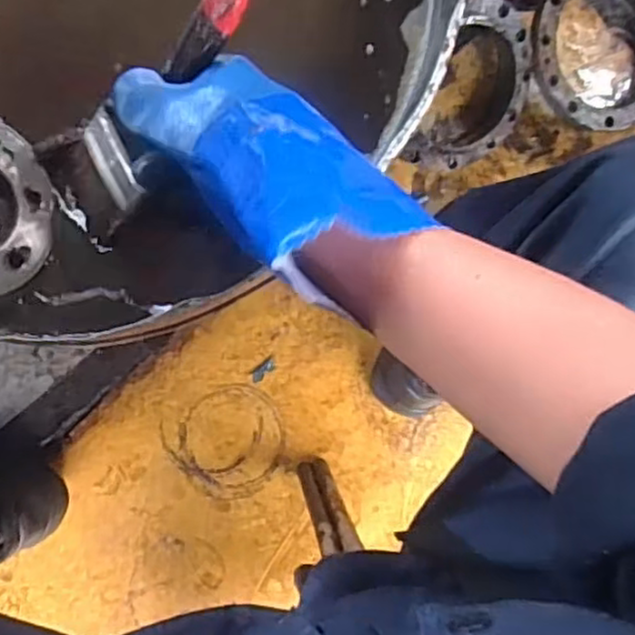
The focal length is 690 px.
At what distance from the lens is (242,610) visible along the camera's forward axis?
402 mm

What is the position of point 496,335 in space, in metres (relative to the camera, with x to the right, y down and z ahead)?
(0.072, 0.007, 0.285)

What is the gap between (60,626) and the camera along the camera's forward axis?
0.77 metres

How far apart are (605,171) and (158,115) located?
25.0cm

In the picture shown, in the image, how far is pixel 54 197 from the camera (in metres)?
0.47

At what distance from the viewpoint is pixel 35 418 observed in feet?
2.49

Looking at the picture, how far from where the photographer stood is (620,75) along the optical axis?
0.90 m

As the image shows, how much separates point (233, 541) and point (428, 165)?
49.5 cm

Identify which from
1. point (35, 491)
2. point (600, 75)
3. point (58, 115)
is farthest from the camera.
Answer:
point (600, 75)

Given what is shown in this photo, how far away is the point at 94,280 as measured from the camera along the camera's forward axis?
488 millimetres

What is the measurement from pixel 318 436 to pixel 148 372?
0.21 m

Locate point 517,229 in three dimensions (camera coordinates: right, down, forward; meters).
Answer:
(0.131, -0.059, 0.459)

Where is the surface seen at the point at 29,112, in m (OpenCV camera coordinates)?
(-0.204, -0.146, 0.471)

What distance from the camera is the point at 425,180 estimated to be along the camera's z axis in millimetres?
852

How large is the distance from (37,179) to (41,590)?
522 millimetres

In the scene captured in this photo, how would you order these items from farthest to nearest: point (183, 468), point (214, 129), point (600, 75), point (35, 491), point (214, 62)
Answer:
1. point (600, 75)
2. point (183, 468)
3. point (35, 491)
4. point (214, 62)
5. point (214, 129)

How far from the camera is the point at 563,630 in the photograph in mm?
227

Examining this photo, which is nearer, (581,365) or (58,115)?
(581,365)

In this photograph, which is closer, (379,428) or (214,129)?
(214,129)

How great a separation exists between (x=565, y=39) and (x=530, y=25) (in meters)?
0.11

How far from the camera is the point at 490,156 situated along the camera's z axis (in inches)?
33.65

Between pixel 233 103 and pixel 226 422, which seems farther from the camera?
pixel 226 422

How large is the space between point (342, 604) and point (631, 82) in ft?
2.62
